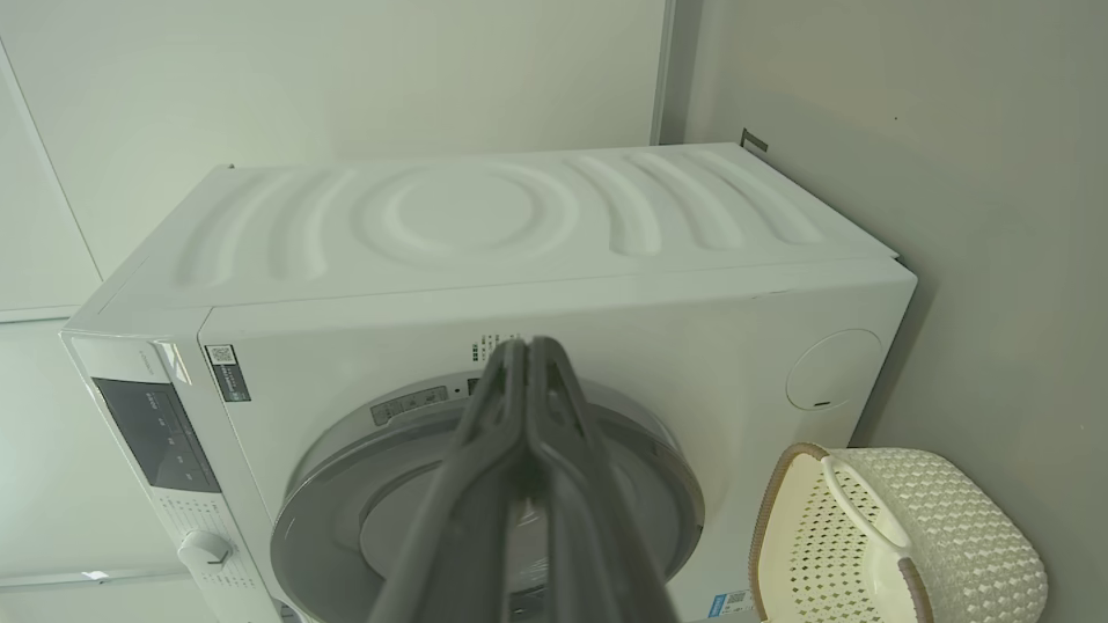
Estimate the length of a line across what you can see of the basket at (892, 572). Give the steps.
True span ≈ 30.2 cm
Edge pixels: (750, 572), (1043, 572)
Apparent span = 1043 - 750 = 293 px
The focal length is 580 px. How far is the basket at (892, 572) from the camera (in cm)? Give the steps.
Distance from the camera = focal length * true span / apparent span = 580 * 30.2 / 293 = 59.8 cm
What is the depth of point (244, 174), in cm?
73.9
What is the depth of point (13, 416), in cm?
115.1
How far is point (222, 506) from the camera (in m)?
0.586
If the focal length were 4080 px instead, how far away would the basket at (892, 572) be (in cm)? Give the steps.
Distance from the camera = focal length * true span / apparent span = 4080 * 30.2 / 293 = 420.5 cm
